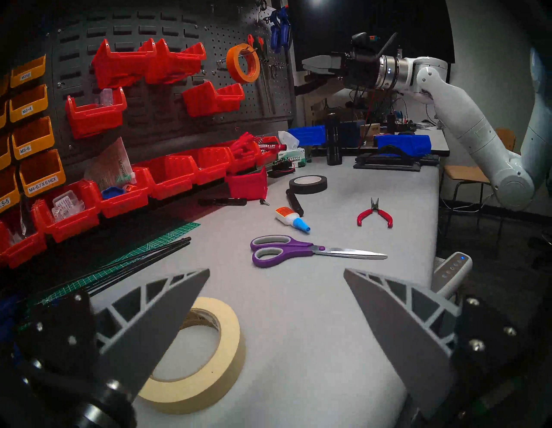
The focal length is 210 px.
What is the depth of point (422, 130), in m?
1.719
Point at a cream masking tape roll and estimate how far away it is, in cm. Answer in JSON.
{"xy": [198, 391], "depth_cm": 13.4}
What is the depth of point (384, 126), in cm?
121.2
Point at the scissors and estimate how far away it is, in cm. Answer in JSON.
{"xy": [282, 247], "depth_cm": 32.8}
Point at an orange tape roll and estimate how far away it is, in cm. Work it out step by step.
Pixel: (244, 49)
Endpoints: (237, 44), (248, 82)
Apparent size = sqrt((248 - 237)**2 + (82 - 44)**2) = 40 px
Real size ~ 11.7 cm
Distance from the camera = focal length * real size / apparent size = 210 * 11.7 / 40 = 61.4 cm
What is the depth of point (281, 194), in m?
0.605
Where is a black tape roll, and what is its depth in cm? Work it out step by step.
Pixel: (307, 184)
Endpoints: (289, 186), (327, 183)
Apparent size = sqrt((327 - 289)**2 + (186 - 183)**2) = 38 px
Real size ~ 10.6 cm
Distance from the camera = focal length * real size / apparent size = 210 * 10.6 / 38 = 58.6 cm
